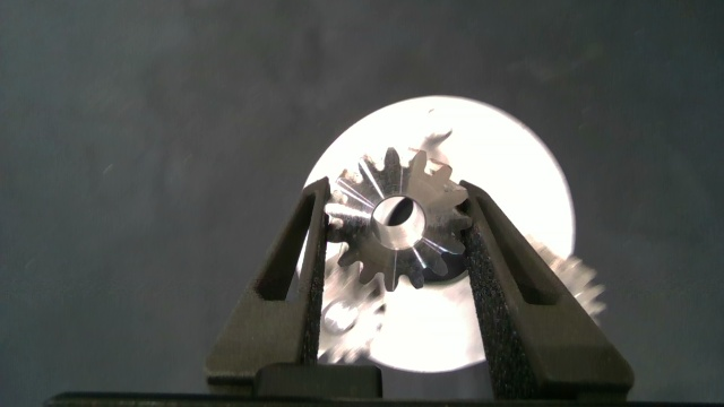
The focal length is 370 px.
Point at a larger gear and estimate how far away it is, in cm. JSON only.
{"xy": [398, 248], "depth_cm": 10.6}
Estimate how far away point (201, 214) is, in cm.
19.3
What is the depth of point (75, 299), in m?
0.198
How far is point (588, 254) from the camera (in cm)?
19.3
